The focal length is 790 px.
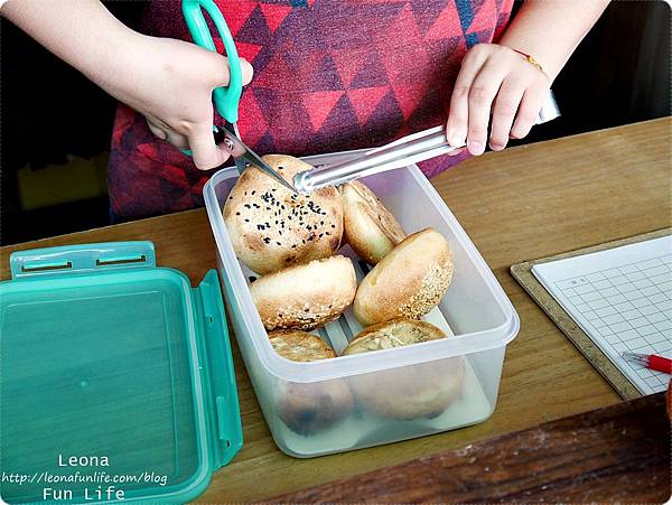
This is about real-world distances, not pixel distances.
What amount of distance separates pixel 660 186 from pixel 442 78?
267 millimetres

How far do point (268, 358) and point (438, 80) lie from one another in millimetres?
392

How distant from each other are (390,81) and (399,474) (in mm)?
440

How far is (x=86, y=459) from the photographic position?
0.57 m

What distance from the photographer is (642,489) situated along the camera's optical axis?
0.47m

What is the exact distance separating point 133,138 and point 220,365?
1.05ft

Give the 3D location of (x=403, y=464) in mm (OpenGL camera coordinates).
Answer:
(40, -125, -468)

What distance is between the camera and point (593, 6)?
0.83 meters

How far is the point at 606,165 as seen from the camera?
89 cm

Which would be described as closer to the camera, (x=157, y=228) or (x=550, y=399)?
(x=550, y=399)

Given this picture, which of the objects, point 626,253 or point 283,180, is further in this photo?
point 626,253

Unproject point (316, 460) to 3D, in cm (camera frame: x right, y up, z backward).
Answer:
(-1, -15, -58)

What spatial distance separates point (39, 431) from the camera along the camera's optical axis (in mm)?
591

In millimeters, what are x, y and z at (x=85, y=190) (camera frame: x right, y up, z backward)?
(-557, 137, -1759)

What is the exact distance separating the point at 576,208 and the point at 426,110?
0.61 ft

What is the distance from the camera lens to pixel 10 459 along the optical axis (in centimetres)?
57

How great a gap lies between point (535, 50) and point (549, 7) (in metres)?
0.05

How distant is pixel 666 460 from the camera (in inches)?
19.1

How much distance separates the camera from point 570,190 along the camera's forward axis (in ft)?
2.78

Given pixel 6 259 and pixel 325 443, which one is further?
pixel 6 259

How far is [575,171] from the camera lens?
875 millimetres
